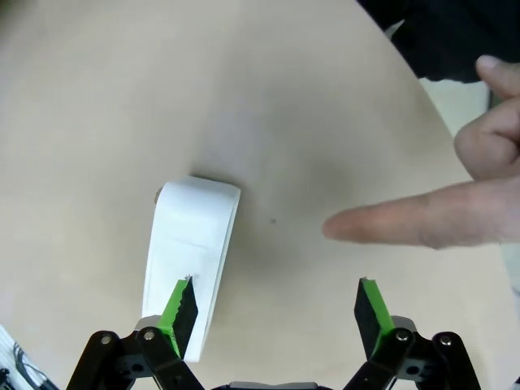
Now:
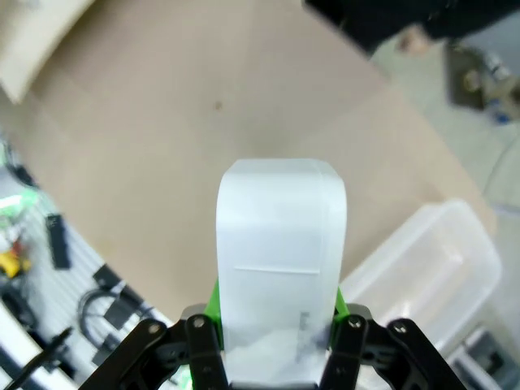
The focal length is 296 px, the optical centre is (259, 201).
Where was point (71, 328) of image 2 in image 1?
[7, 372]
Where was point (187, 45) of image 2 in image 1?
[125, 56]
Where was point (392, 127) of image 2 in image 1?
[461, 274]
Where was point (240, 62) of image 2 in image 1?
[220, 110]
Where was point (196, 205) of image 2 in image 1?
hidden
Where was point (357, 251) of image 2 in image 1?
out of view
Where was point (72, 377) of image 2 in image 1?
out of view
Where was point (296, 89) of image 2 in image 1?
[325, 192]
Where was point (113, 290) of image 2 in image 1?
hidden
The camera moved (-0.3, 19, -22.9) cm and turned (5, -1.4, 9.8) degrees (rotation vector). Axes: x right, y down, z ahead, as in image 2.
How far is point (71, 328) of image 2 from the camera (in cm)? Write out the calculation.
Match in image 1: (7, 372)
Lens distortion: too large to triangulate
Estimated depth ≈ 60.7 cm
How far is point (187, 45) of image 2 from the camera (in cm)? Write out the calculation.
Match in image 1: (125, 56)
Lens distortion: too large to triangulate
Estimated depth ≈ 46.0 cm
